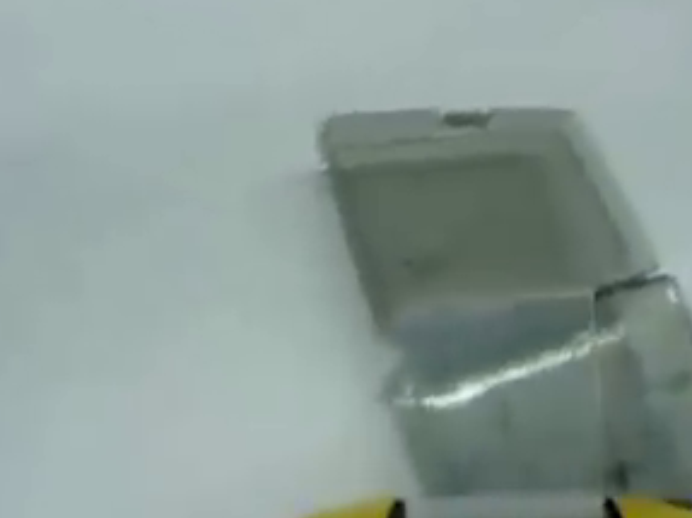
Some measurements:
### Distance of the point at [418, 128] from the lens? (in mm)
The depth is 263 mm.

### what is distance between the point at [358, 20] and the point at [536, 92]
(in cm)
Approximately 14.5 cm.

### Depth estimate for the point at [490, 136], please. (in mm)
I'd say 278 mm.

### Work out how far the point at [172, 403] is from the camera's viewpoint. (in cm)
Roughly 21.2 cm.

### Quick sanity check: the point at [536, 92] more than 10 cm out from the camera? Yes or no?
Yes

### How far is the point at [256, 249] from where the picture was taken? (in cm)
The point at [256, 249] sits about 25.3 cm away.

